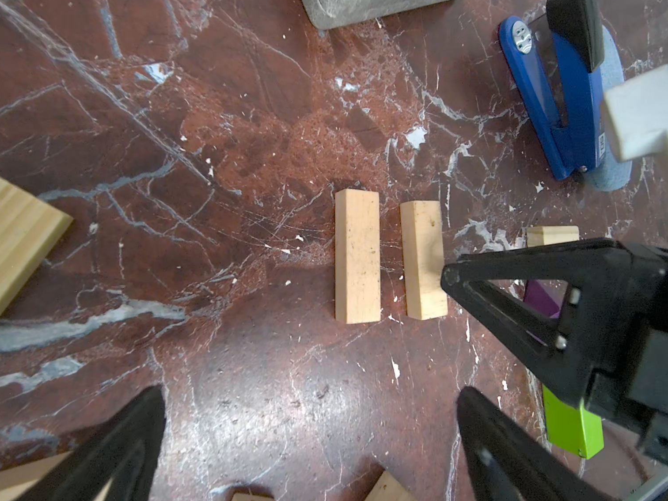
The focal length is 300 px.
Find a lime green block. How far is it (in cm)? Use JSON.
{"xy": [573, 426], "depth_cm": 24.9}
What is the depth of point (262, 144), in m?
0.17
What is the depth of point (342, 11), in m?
0.18
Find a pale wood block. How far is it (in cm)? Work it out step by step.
Location: (358, 205)
Edge pixels: (335, 256), (379, 256)
Size in pixels = 379 − 335 = 44 px
Real size ≈ 2.7 cm
Depth = focal length × real size / size in pixels = 300 × 2.7 / 44 = 18.4 cm
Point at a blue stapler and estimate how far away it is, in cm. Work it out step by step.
Location: (573, 142)
Edge pixels: (546, 12), (610, 190)
Size in pixels = √((610 − 546)² + (190 − 12)²) = 189 px
Real size ≈ 17.2 cm
Depth = focal length × real size / size in pixels = 300 × 17.2 / 189 = 27.3 cm
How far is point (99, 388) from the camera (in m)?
0.13
